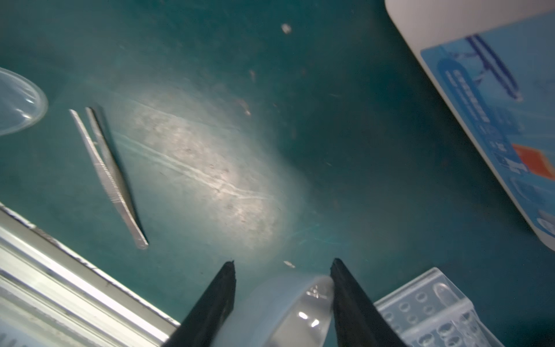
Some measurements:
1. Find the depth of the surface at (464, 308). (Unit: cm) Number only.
16.5
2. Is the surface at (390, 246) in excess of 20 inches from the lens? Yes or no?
no
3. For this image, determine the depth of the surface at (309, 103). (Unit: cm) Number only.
15.5
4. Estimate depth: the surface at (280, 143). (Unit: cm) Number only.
16.1
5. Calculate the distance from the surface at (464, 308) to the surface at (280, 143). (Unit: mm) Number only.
203
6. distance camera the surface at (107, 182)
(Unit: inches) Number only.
6.5
